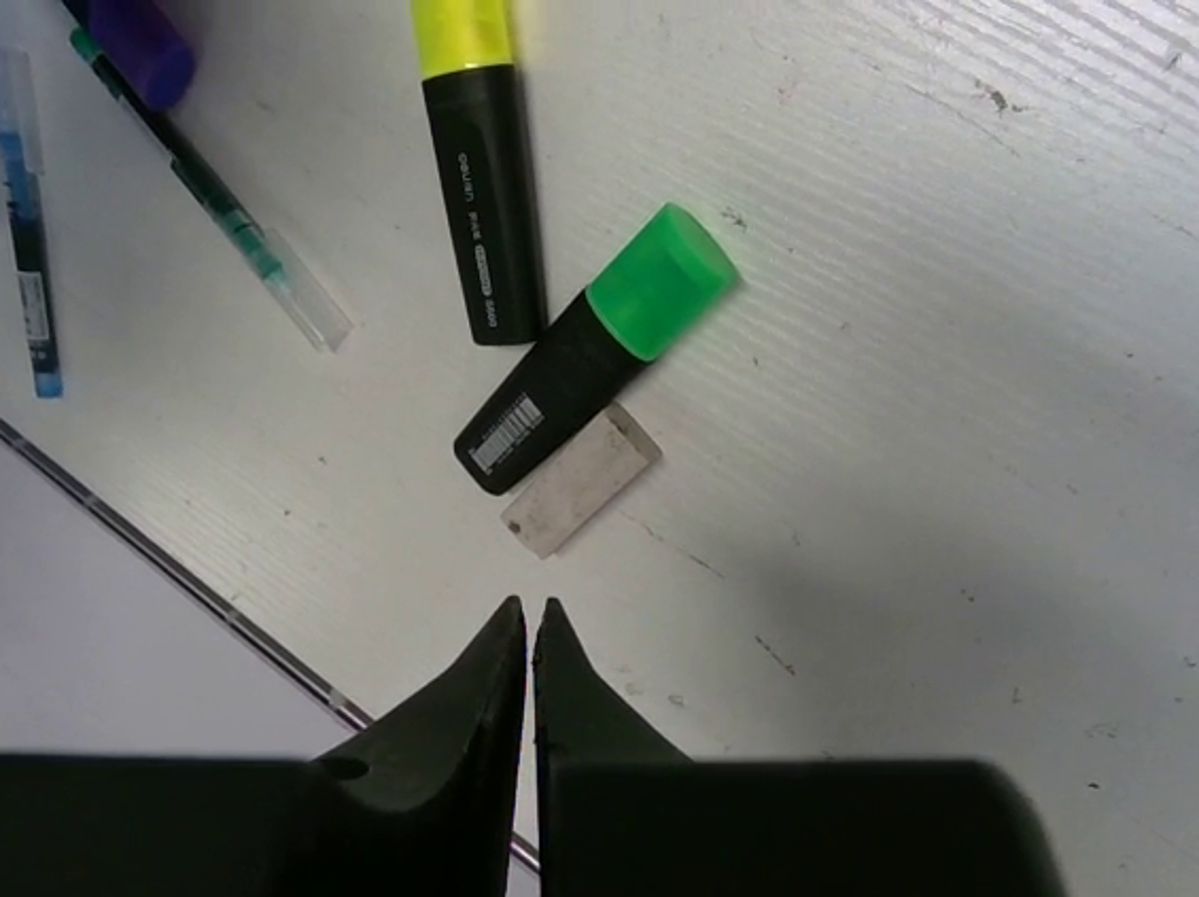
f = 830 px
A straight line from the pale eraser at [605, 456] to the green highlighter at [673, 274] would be 57 millimeters long.
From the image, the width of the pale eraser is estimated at 21 millimeters.
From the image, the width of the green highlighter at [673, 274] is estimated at 26 millimeters.
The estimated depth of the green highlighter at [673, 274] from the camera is 209 millimeters.
